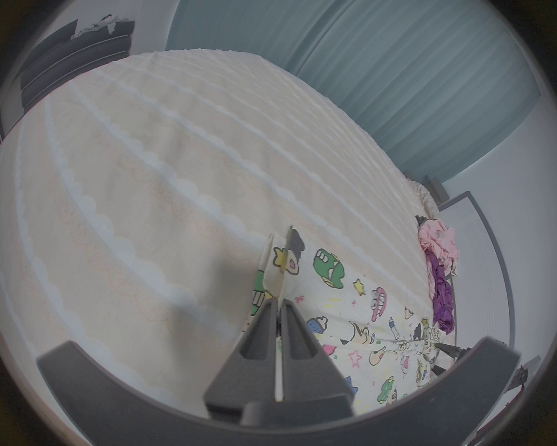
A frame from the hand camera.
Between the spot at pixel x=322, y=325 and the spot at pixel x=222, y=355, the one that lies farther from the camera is the spot at pixel x=322, y=325.
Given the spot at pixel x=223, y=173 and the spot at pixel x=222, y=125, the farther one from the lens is the spot at pixel x=222, y=125.
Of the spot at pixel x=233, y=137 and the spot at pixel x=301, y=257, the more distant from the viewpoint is the spot at pixel x=233, y=137.
